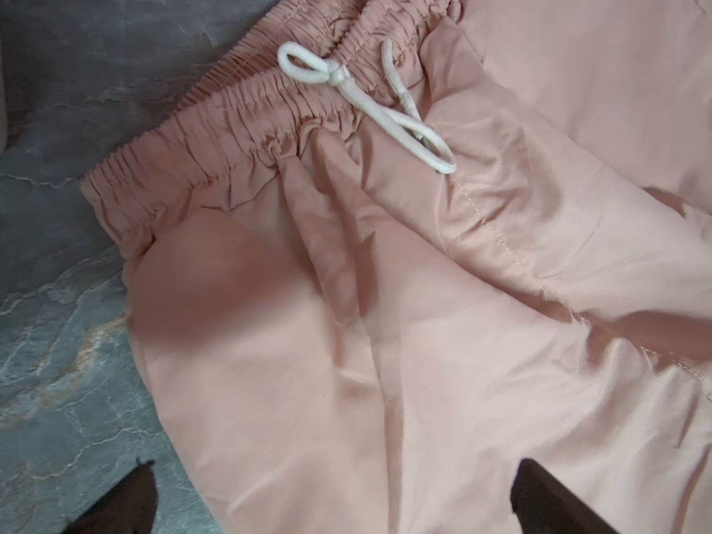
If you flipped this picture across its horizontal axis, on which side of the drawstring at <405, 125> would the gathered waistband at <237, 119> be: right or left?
left

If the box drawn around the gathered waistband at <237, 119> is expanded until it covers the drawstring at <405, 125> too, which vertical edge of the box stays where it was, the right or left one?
left

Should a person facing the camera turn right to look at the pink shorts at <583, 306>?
no

